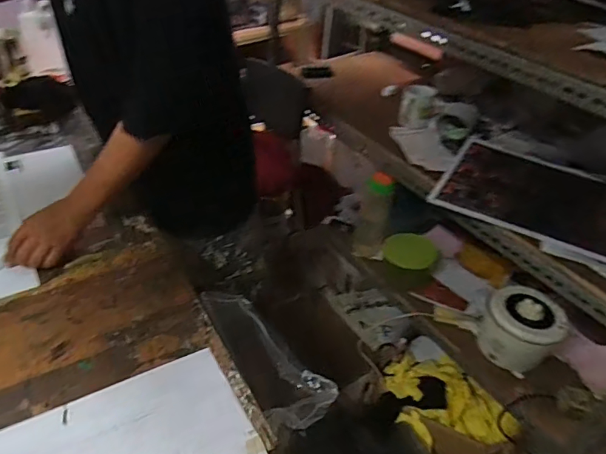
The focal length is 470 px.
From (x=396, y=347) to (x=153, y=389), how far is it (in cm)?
98.5

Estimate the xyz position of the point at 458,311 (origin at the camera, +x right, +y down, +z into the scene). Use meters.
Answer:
(0.412, 0.227, 1.310)

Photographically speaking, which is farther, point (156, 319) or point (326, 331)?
point (326, 331)

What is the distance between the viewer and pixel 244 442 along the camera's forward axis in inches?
22.10

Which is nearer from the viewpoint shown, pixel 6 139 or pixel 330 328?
pixel 6 139

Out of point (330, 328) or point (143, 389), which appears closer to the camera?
point (143, 389)

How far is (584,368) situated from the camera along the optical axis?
1.179 metres

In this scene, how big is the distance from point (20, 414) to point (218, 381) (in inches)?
10.02

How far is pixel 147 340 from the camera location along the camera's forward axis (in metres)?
0.673

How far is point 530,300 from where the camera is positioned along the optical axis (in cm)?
114.2

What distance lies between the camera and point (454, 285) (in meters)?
1.353

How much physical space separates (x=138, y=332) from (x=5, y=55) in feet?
3.549

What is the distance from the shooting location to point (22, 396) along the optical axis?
1.914ft

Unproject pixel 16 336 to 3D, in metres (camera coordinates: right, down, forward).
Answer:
(-0.417, 0.159, 0.649)

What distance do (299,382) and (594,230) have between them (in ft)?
2.439

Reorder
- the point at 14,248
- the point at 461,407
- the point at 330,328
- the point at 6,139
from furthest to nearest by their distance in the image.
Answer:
the point at 330,328 > the point at 461,407 > the point at 6,139 > the point at 14,248

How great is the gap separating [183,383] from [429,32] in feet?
2.910

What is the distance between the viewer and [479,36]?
3.177 ft

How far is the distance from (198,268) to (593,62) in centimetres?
85.2

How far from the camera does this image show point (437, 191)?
42.89 inches

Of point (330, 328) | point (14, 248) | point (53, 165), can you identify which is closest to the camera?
point (14, 248)

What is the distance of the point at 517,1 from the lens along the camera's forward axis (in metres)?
1.023

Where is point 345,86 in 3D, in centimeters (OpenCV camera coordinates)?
(13.2, -44.9, 153.6)
